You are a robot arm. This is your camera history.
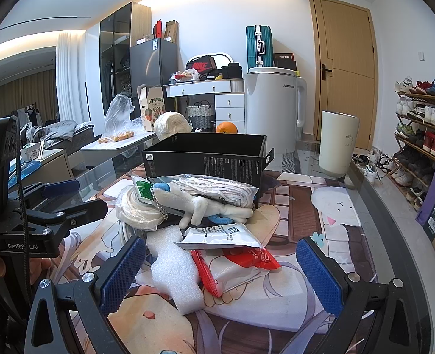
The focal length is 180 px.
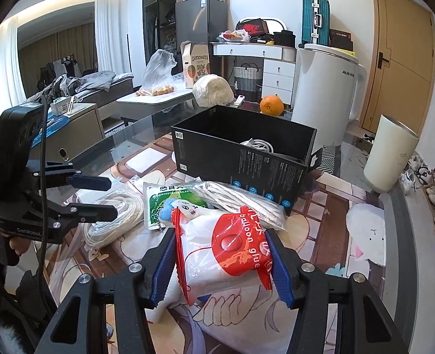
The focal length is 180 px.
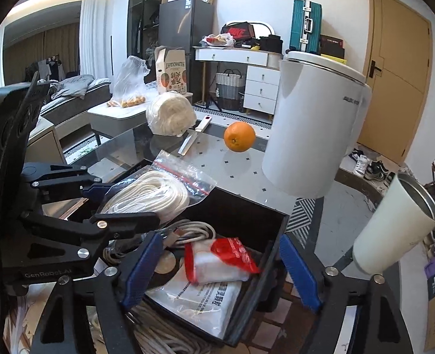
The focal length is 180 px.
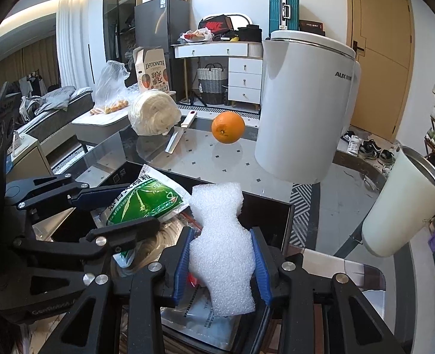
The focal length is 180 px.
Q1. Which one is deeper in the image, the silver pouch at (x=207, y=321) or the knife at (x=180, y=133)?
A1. The knife.

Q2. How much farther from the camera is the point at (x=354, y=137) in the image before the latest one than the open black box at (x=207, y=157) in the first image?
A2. 50 mm.

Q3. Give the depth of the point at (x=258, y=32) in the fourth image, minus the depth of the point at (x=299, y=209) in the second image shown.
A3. 1106 mm.

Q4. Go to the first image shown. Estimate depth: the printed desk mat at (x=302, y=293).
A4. 123 mm.

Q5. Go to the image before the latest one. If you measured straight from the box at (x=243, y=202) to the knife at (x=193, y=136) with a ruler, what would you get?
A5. 300 mm.

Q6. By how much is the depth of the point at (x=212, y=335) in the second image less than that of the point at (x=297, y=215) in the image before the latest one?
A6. 145 mm.

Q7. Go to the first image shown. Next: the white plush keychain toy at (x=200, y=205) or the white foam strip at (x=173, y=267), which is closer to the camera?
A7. The white foam strip.

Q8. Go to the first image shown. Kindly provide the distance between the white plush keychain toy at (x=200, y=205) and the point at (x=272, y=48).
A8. 2096 mm.

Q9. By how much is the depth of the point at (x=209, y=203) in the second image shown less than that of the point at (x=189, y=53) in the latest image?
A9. 1458 mm.

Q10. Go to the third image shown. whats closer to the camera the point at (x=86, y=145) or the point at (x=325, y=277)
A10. The point at (x=325, y=277).

